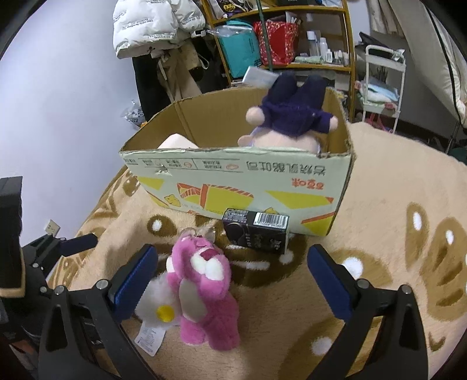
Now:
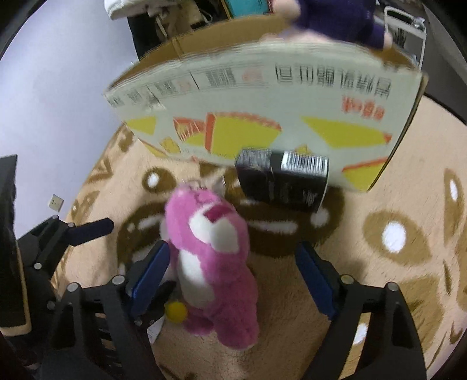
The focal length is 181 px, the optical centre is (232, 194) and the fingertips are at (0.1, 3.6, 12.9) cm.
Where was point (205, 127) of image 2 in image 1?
[201, 192]
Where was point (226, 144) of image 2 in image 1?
[216, 204]
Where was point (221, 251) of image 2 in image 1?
[211, 278]
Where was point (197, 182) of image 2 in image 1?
[193, 230]
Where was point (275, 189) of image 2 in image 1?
[250, 238]
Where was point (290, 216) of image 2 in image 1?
[264, 257]
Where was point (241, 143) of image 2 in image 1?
[226, 204]
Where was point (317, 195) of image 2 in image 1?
[281, 242]
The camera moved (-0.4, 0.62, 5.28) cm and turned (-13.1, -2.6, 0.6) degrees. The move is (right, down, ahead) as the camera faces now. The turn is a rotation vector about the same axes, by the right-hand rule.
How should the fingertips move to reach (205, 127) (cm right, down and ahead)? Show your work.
In image 1: (201, 192)
Lens distortion: too large to triangulate
Depth by eye ≈ 12.7 cm
Right of the camera ≈ -2.0 cm
Down from the camera ≈ -4.9 cm
From the fingertips = (right, down, depth) − fingertips = (-2.0, -4.9, 12.7) − (0.1, 3.6, 12.9) = (-2.1, -8.5, -0.2) cm
Is that point where the fingertips would close? no
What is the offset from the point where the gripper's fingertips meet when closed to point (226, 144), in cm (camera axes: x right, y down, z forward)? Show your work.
In image 1: (216, 204)
Lens distortion: too large to triangulate
Depth by eye ≈ 13.8 cm
Right of the camera = (x − centre x) × depth ÷ focal length = (226 − 232) × 13.8 ÷ 181 = -0.5 cm
Down from the camera = (y − centre y) × depth ÷ focal length = (144 − 194) × 13.8 ÷ 181 = -3.8 cm
From the fingertips = (right, down, depth) − fingertips = (-0.5, -3.8, 13.8) − (0.1, 3.6, 12.9) = (-0.6, -7.4, 0.9) cm
Is that point where the fingertips would close? no
